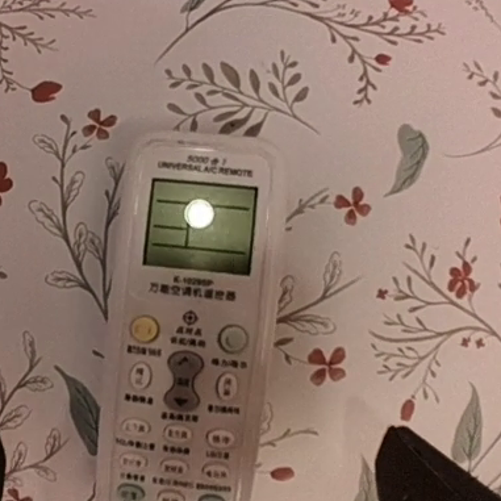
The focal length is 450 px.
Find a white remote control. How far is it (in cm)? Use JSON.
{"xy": [196, 280], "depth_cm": 12.6}
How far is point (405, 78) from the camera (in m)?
0.148
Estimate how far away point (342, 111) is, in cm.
14.8
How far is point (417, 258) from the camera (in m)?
0.142
